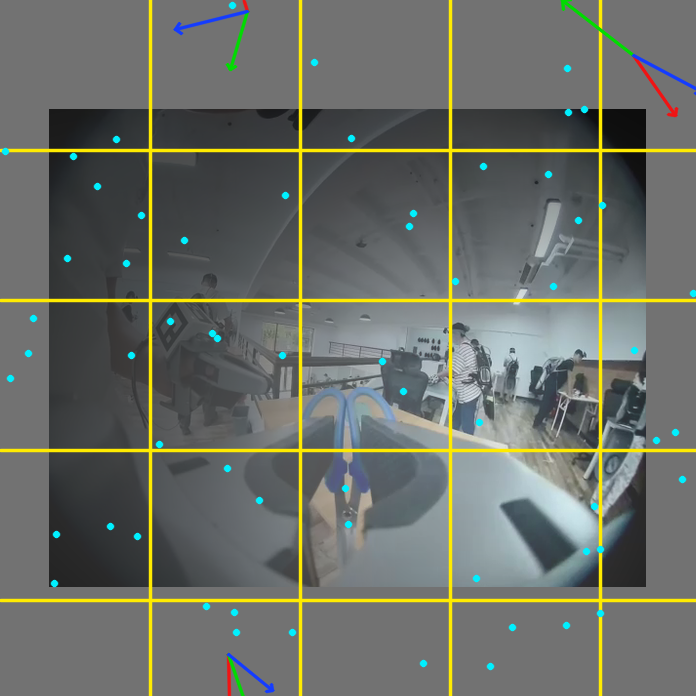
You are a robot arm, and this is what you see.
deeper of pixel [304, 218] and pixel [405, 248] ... Pixel [405, 248].
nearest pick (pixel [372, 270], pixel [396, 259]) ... Pixel [396, 259].
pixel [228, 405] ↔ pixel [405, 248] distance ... 399 cm.
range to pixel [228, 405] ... 19 cm.
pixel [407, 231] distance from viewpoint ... 247 cm.
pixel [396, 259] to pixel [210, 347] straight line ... 456 cm.
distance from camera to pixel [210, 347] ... 18 cm.
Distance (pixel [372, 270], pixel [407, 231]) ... 192 cm.
